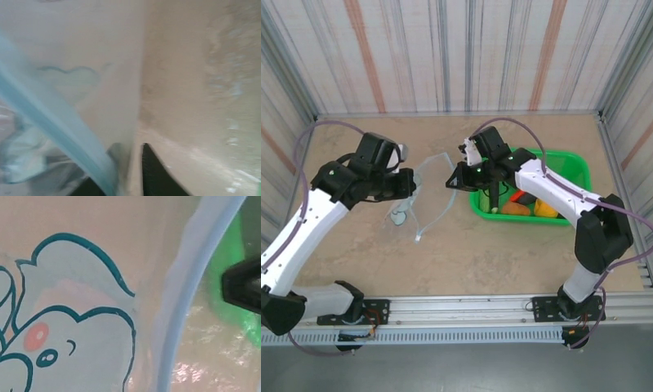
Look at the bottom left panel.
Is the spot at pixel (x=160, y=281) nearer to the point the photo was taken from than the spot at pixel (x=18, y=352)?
No
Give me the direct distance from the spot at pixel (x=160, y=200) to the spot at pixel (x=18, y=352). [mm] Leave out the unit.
203
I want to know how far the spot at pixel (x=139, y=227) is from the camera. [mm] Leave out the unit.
366
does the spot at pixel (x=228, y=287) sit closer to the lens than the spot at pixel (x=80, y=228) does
Yes
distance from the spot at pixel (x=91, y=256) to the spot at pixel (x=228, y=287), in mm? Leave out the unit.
183
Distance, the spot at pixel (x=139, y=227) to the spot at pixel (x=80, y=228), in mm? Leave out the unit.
59
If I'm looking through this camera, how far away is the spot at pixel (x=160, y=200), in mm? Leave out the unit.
374
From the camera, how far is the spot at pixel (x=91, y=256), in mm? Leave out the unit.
348
